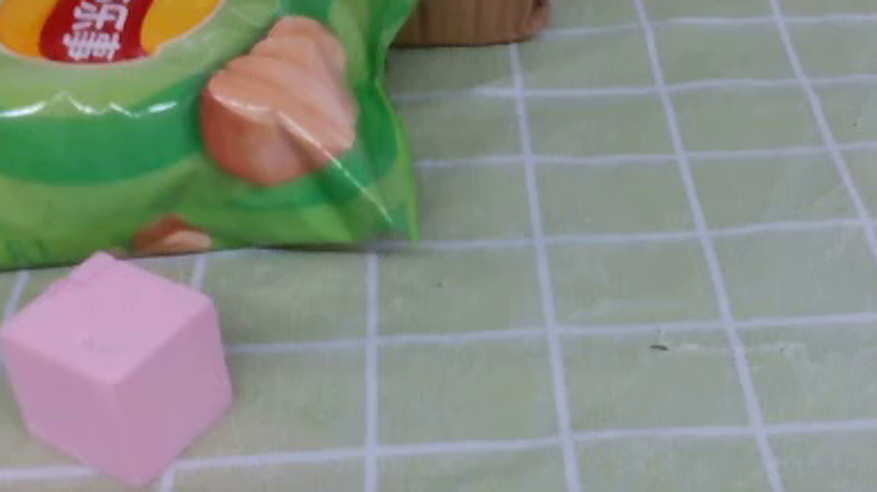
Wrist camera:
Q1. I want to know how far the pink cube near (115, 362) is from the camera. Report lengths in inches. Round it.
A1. Looks like 12 in.

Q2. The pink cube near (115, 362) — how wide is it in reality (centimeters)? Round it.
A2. Something like 5 cm.

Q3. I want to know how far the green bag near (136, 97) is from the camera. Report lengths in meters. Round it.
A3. It's roughly 0.36 m from the lens.

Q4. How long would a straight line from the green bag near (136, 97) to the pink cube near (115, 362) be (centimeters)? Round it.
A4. 8 cm

